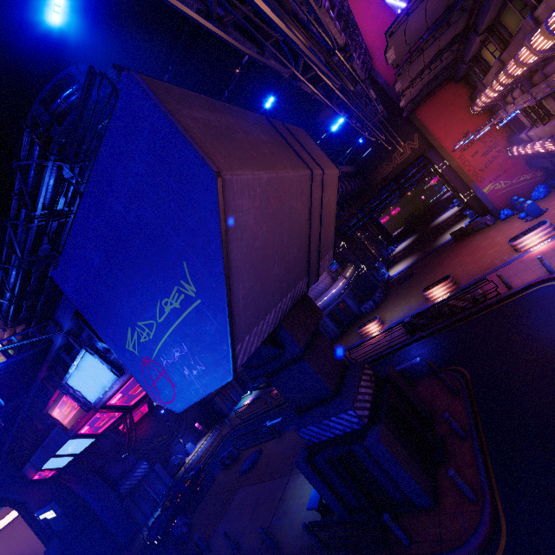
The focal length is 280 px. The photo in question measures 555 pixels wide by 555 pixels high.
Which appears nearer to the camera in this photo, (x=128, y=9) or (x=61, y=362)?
(x=128, y=9)

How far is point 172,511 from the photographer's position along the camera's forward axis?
794 inches

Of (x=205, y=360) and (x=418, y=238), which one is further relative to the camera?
(x=418, y=238)

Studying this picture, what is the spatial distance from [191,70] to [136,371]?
543 inches

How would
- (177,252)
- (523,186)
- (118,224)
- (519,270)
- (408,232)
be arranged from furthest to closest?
(408,232) > (523,186) > (519,270) > (118,224) > (177,252)

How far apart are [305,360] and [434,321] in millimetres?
12414

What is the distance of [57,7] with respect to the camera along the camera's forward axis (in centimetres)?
828

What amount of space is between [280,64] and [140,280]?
853cm

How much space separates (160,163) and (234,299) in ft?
11.0

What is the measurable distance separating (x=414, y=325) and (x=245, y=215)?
16.4 meters

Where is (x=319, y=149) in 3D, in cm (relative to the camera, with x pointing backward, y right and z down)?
(-1357, 206, -626)

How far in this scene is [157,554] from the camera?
1872 centimetres

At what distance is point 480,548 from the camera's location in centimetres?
716

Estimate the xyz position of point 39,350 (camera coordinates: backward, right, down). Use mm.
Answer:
(-10977, -9416, 2898)

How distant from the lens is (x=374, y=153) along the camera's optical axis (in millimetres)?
29516

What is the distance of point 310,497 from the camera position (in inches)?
459

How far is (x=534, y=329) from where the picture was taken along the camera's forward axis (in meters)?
12.0

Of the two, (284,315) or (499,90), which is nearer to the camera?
(284,315)

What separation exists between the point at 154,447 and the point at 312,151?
3427 cm

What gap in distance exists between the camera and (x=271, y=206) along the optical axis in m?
7.74

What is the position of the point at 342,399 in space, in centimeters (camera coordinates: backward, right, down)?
(-979, 228, 430)

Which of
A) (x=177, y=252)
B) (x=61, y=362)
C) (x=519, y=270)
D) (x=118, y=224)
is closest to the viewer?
(x=177, y=252)

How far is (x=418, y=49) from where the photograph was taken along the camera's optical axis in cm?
1316
